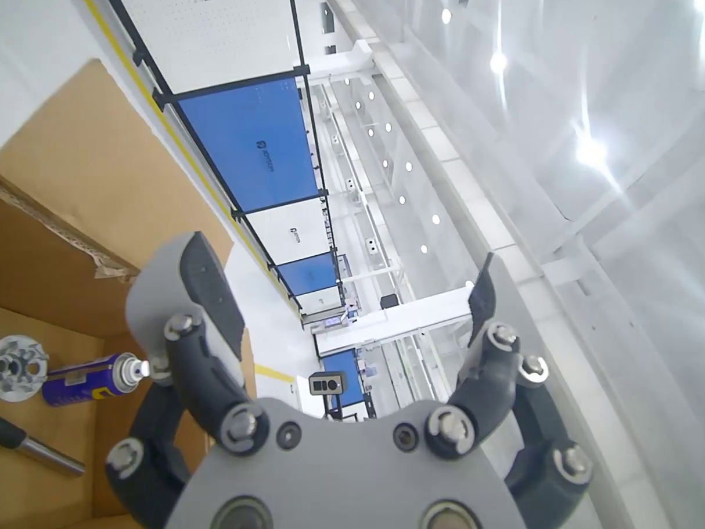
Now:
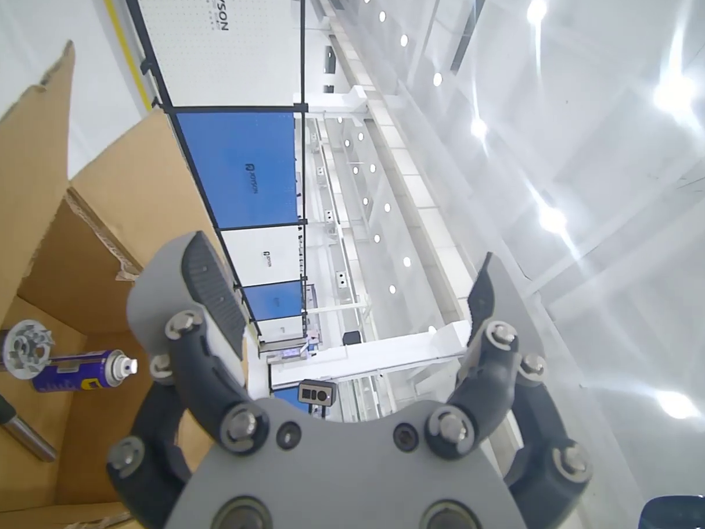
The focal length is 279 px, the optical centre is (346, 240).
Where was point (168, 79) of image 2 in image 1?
[162, 66]
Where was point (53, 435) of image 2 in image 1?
[79, 448]
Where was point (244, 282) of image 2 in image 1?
[277, 261]
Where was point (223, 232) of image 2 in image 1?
[248, 215]
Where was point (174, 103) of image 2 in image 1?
[174, 91]
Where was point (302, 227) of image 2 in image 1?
[324, 199]
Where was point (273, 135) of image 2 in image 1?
[279, 107]
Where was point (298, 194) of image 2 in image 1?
[315, 167]
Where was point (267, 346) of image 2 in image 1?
[309, 318]
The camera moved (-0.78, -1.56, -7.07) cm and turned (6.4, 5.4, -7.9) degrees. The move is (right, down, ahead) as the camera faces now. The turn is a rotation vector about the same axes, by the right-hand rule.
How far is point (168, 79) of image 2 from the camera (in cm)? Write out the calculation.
In image 1: (162, 66)
Lens distortion: too large to triangulate
Depth by eye ≈ 191.6 cm
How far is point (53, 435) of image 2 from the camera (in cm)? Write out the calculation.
In image 1: (79, 448)
Lens distortion: too large to triangulate
Depth by eye ≈ 31.4 cm
